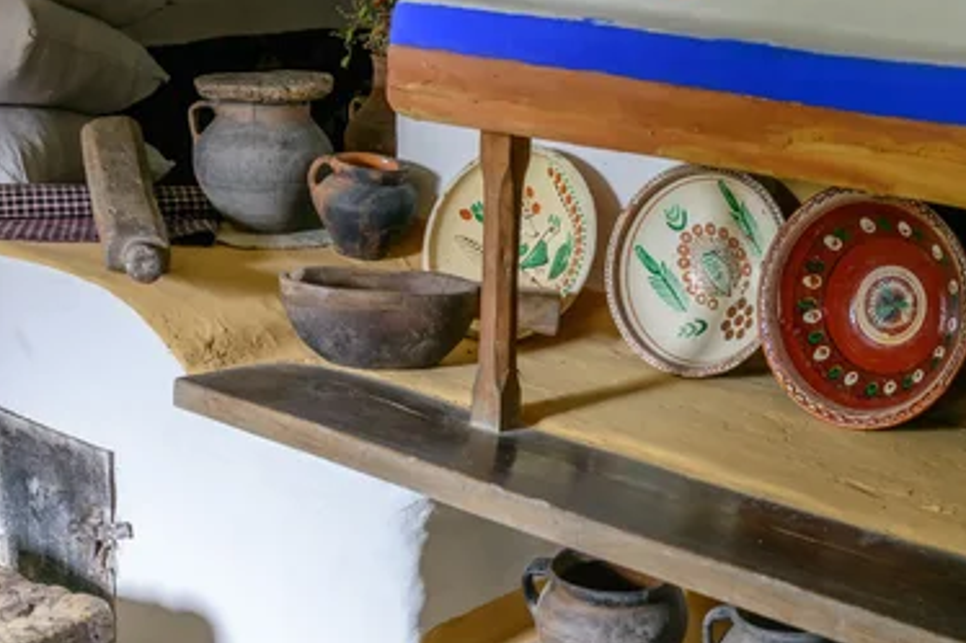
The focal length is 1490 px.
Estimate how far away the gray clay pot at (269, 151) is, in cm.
218.8
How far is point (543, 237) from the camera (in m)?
1.958
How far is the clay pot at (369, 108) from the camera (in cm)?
235.2
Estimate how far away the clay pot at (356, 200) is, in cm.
204.1
